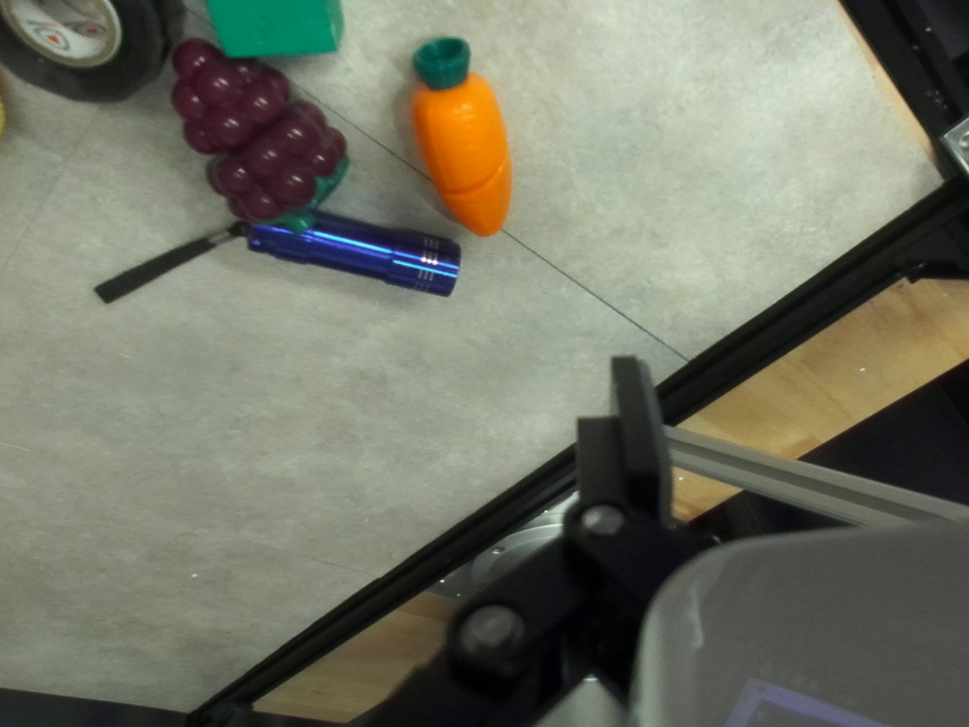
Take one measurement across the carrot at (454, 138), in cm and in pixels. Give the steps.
Actual size ≈ 3.3 cm
Endpoints: (420, 148), (504, 125)
Apparent size = sqrt((504 - 420)^2 + (148 - 125)^2) = 87 px
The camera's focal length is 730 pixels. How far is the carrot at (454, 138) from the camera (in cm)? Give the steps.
Distance = focal length * actual size / apparent size = 730 * 3.3 / 87 = 27.7 cm
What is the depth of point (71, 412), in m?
0.383
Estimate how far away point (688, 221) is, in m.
0.350
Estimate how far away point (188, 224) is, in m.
0.313
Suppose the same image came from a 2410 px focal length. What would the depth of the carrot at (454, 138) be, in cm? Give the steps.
Distance = focal length * actual size / apparent size = 2410 * 3.3 / 87 = 91.4 cm
